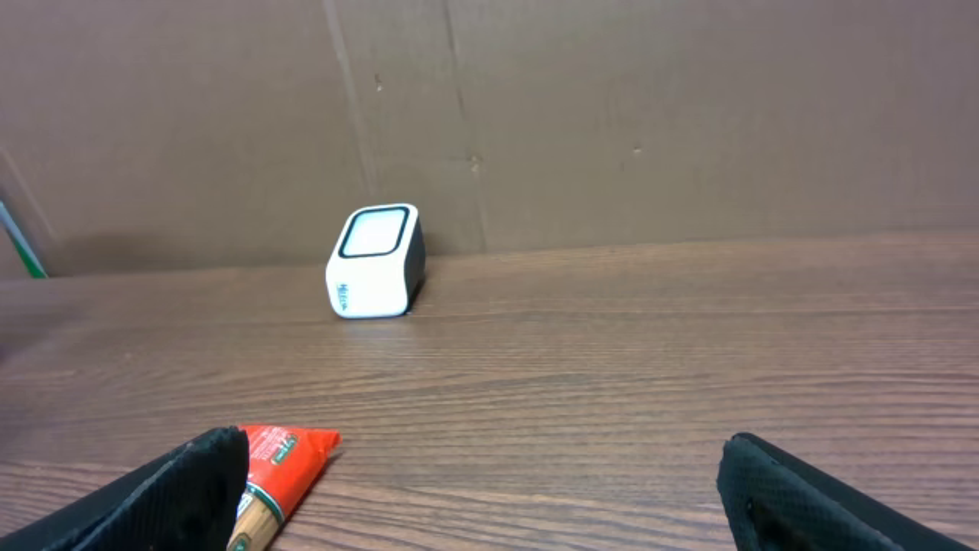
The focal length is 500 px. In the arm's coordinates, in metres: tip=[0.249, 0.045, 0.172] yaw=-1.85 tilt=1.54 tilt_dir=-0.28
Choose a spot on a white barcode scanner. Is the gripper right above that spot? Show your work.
White barcode scanner: pixel (375, 267)
Where the gripper would land: below the image
Error right in the image ~ -0.137 m
Error up in the image ~ 0.395 m
Image right, in the arm's axes = (cos(yaw), sin(yaw)) = (cos(-1.85), sin(-1.85)) = (-0.276, -0.961)
Image up, in the arm's axes = (-sin(yaw), cos(yaw)) = (0.961, -0.276)
Move = error right * image right + error up * image up = -0.137 * (-0.276, -0.961) + 0.395 * (0.961, -0.276) = (0.417, 0.023) m
New position = tip + move = (0.249, 0.045) + (0.417, 0.023) = (0.666, 0.068) m
Length of the move = sqrt(0.417**2 + 0.023**2) = 0.418 m
Lined up (within 0.02 m)? 0.418 >= 0.02, so no
